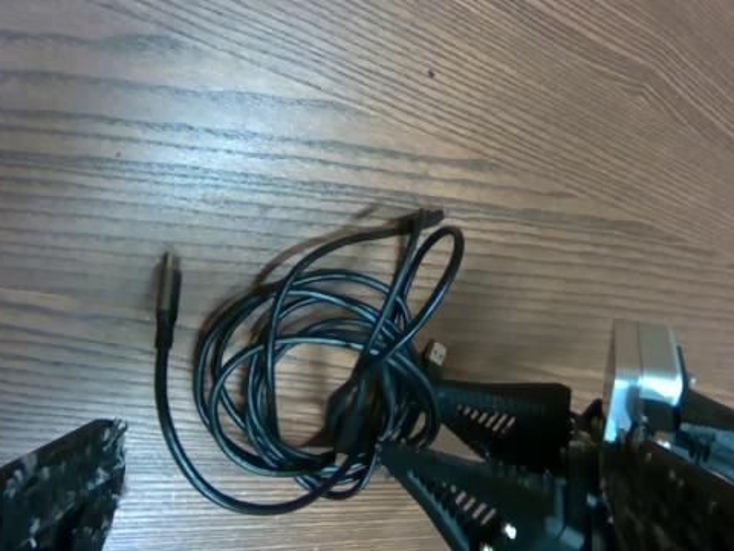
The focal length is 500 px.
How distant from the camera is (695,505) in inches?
2.78

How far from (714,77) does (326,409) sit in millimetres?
387

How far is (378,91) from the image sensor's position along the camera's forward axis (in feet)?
0.850

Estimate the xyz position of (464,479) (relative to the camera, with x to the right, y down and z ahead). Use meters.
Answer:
(0.043, 0.091, 0.220)

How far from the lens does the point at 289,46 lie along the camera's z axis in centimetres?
23.5

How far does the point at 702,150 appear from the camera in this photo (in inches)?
15.44

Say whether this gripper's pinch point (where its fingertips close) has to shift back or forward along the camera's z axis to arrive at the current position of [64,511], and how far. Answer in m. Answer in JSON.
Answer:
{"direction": "back", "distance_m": 0.017}

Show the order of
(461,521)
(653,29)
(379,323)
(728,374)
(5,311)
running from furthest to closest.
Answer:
(728,374)
(653,29)
(379,323)
(461,521)
(5,311)

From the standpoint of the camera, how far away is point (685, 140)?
0.380 meters

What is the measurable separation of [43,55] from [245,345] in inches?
5.91

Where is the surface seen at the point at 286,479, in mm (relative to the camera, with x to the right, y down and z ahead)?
(-45, 116, 281)

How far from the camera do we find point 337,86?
0.249 meters

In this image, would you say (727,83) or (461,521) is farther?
(727,83)

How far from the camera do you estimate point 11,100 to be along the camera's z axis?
0.192m

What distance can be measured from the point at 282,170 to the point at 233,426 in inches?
5.28

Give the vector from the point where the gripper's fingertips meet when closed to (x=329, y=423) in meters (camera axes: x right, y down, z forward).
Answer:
(-0.021, 0.050, 0.188)

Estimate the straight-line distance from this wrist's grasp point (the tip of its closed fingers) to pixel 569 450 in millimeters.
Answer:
164

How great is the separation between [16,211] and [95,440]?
6.21 inches

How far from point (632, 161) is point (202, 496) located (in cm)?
35.6

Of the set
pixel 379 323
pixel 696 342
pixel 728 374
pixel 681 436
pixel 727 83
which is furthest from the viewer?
pixel 728 374

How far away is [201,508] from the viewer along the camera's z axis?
0.261 meters

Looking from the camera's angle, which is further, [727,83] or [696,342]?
[696,342]

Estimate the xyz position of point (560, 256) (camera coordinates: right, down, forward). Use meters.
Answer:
(0.134, -0.013, 0.343)

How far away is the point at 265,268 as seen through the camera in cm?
25.1

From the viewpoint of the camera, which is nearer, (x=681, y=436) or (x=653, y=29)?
(x=681, y=436)

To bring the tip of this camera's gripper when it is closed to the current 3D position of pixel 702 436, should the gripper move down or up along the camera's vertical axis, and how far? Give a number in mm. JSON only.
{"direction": "down", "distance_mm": 26}
